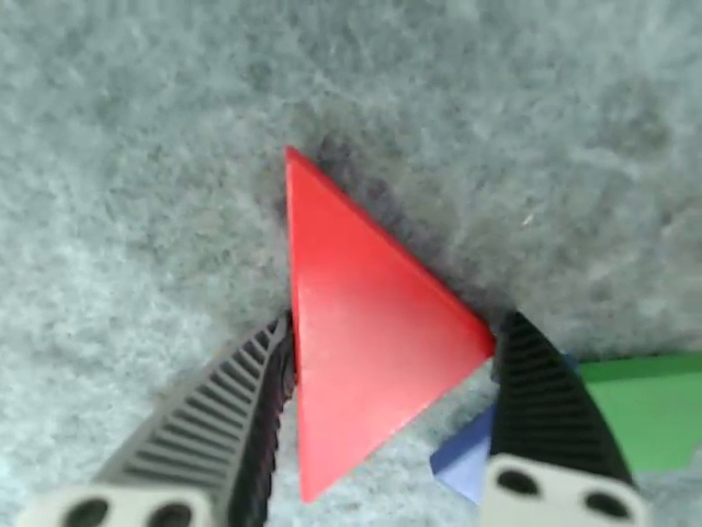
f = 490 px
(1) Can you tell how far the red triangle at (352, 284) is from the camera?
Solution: Roughly 11 centimetres.
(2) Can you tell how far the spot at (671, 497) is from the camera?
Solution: Roughly 16 centimetres.
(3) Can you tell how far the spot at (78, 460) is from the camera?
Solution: Roughly 13 centimetres.
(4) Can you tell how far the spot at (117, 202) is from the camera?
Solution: Roughly 10 centimetres.
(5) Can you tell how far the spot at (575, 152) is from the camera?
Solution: Roughly 10 centimetres.
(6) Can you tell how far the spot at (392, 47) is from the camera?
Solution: Roughly 9 centimetres.
